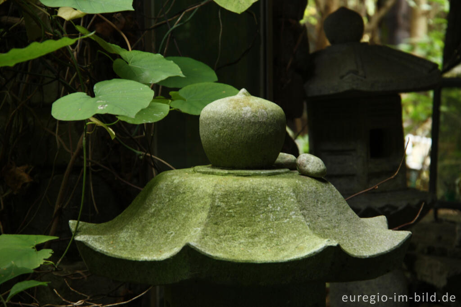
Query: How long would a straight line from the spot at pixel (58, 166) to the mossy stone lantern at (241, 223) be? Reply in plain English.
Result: Straight-line distance, the spot at pixel (58, 166) to the mossy stone lantern at (241, 223): 422 millimetres.
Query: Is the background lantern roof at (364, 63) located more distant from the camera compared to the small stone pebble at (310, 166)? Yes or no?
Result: Yes.
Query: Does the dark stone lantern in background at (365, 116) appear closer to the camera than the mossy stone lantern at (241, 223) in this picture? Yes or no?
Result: No.
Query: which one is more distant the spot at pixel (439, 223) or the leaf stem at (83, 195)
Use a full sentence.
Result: From the camera's viewpoint, the farther of the spot at pixel (439, 223) and the leaf stem at (83, 195) is the spot at pixel (439, 223).
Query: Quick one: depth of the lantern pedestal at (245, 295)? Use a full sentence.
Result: The depth of the lantern pedestal at (245, 295) is 833 millimetres.
